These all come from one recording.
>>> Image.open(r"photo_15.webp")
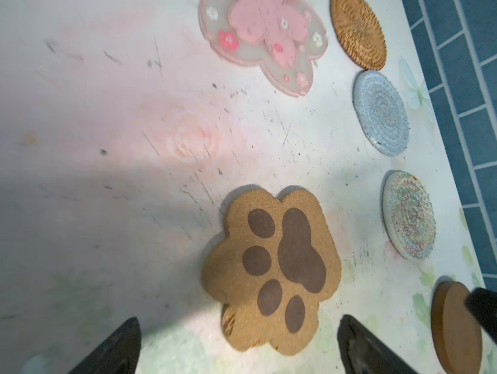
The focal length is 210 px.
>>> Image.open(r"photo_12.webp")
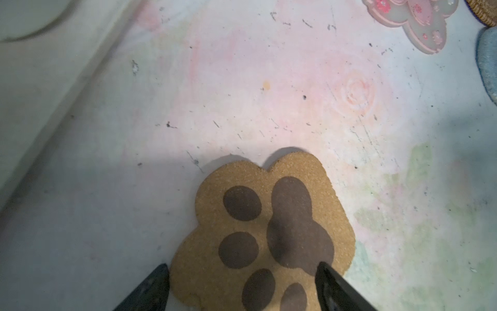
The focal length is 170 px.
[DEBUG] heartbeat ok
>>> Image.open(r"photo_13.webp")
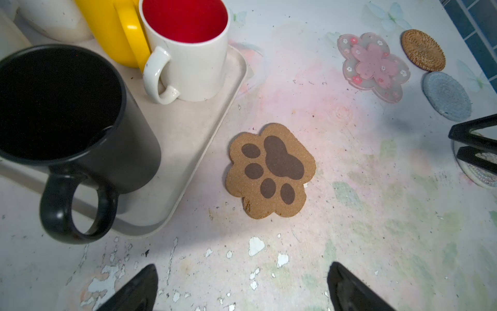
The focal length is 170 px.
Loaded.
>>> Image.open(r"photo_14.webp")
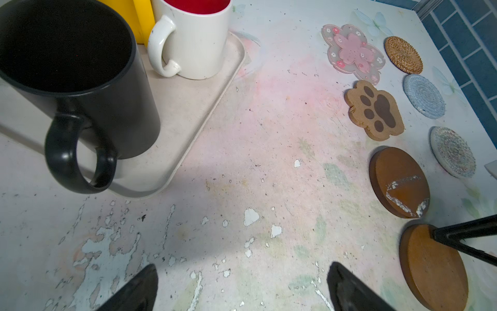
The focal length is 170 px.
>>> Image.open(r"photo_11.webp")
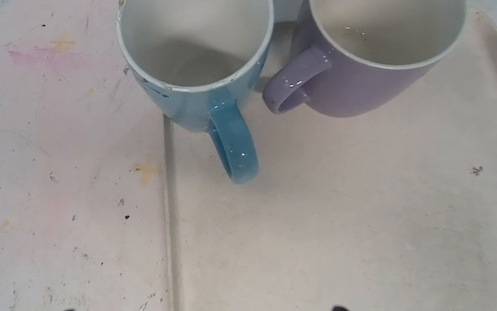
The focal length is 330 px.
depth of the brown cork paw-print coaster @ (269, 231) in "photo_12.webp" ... 10.8 cm
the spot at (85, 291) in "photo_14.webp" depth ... 15.3 cm
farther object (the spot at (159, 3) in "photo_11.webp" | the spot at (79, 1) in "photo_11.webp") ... the spot at (79, 1) in "photo_11.webp"
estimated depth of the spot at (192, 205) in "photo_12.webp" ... 10.2 cm
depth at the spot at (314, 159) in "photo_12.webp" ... 12.4 cm
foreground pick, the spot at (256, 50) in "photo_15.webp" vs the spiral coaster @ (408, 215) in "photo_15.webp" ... the spot at (256, 50) in "photo_15.webp"
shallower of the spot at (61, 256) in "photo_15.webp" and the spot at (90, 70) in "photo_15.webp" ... the spot at (61, 256) in "photo_15.webp"
